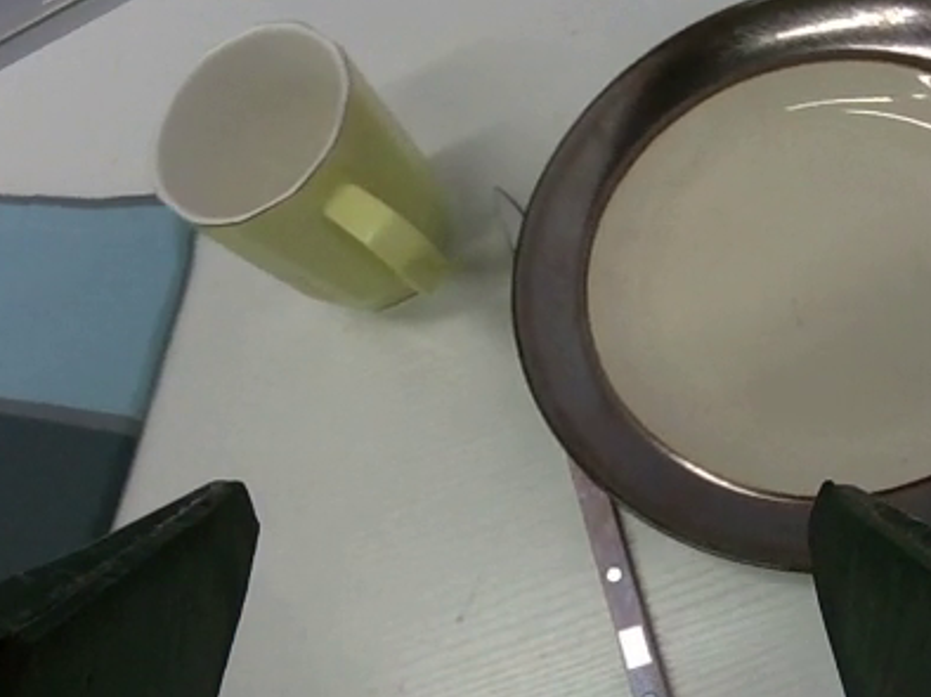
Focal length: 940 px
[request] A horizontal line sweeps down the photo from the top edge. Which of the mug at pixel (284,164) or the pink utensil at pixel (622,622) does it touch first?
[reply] The mug.
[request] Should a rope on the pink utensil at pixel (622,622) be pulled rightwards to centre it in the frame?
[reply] No.
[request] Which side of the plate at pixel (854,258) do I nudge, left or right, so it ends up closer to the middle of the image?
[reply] Right.
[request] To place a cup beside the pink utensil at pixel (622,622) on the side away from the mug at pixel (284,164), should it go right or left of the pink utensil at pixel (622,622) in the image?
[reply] Right.
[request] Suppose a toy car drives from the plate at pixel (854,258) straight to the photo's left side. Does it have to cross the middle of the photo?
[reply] Yes.
